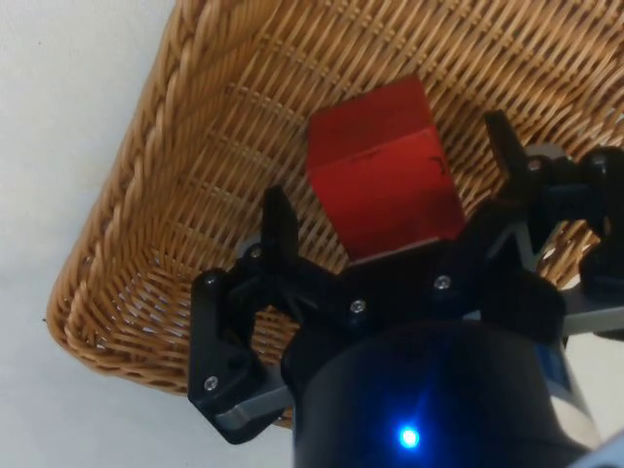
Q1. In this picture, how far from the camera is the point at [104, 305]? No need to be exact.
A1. about 28 cm

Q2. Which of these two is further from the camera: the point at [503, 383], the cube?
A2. the cube

